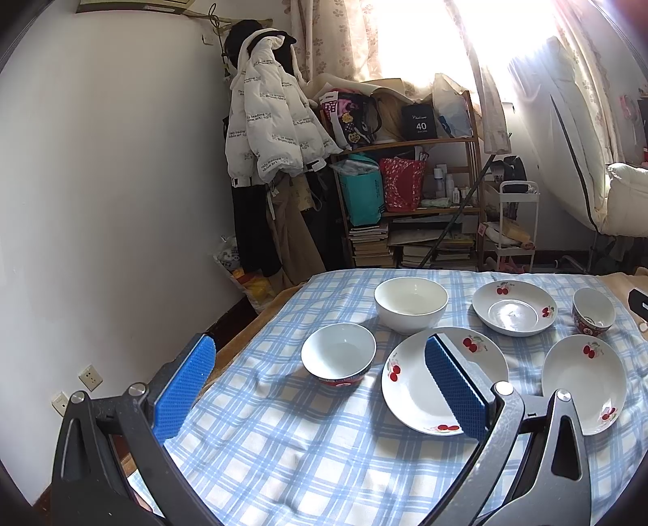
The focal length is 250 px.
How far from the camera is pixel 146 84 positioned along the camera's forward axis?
2.396 feet

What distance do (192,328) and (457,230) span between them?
1.422 metres

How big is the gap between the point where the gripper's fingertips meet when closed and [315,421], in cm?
24.6

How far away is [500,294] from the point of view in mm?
433

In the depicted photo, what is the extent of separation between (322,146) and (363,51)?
0.712 m

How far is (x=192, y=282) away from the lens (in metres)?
1.102

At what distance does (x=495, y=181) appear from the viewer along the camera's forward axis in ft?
2.806

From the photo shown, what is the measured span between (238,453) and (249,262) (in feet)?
3.208

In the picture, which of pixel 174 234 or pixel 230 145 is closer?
pixel 230 145

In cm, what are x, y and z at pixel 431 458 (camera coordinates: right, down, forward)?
(13.0, 23.1, 20.6)

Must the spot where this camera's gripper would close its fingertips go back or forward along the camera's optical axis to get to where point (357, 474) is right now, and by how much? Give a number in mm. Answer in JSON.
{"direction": "forward", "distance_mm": 80}

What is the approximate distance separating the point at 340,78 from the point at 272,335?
1.353 meters

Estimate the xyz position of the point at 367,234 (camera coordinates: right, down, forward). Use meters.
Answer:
(0.227, -0.137, 1.185)

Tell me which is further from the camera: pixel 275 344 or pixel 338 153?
pixel 338 153

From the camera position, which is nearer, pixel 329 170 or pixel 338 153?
pixel 338 153

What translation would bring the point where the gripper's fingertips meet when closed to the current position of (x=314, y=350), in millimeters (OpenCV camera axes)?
(-10, 104, 250)

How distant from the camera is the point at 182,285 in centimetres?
105.8

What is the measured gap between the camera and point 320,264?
1249 mm

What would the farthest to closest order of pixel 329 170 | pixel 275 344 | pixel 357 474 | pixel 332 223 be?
pixel 332 223 → pixel 329 170 → pixel 275 344 → pixel 357 474

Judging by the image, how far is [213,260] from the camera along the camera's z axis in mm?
1206

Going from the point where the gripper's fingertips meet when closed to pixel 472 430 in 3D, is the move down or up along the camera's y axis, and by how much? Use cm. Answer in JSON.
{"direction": "down", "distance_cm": 2.1}

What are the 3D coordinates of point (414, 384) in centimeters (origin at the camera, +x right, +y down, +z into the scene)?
(13.8, 17.7, 31.7)

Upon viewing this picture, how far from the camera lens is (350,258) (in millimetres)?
1292

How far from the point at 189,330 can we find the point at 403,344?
1084mm

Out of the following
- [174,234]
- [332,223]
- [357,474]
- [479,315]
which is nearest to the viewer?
[357,474]

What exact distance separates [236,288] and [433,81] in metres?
1.459

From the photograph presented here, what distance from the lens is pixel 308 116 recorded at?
0.952 meters
